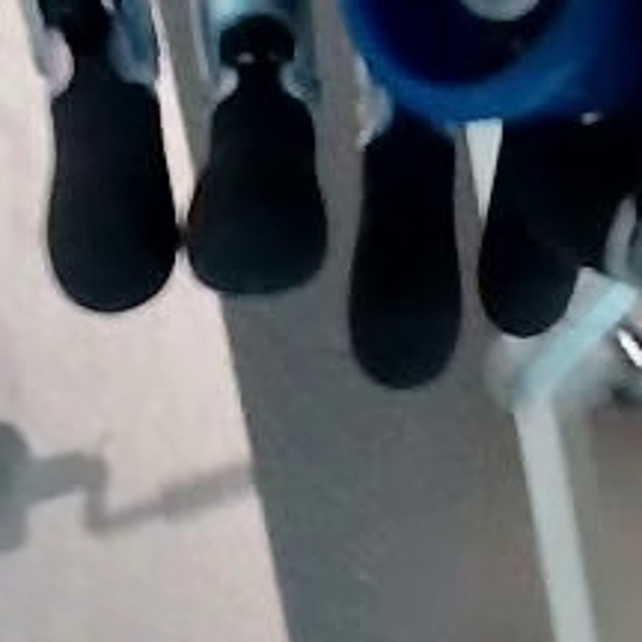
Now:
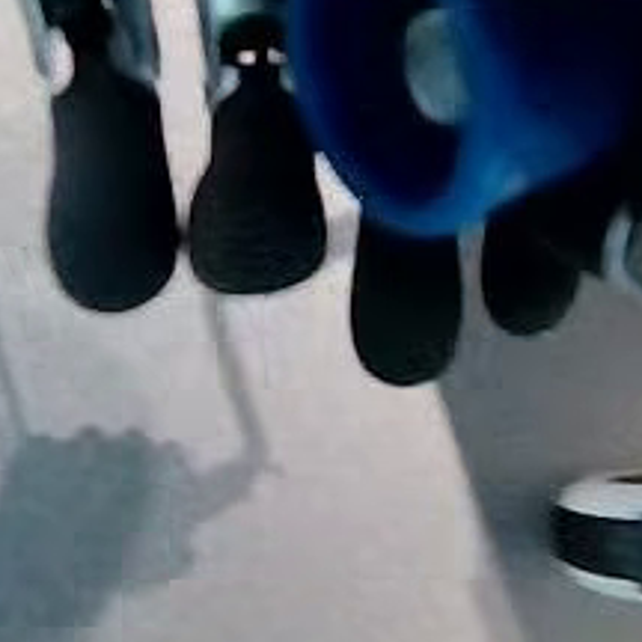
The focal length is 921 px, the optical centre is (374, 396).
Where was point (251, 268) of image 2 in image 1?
on the gripper
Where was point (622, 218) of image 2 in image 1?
on the gripper
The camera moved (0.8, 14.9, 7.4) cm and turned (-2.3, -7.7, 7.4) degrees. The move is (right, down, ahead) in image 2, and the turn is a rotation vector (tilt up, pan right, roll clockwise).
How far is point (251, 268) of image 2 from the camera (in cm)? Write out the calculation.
Same point in image 1: it moves with the camera, so can't triangulate
Depth by eye ≈ 12.6 cm
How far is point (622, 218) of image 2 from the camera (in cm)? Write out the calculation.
Same point in image 1: it moves with the camera, so can't triangulate
Depth by eye ≈ 9.4 cm
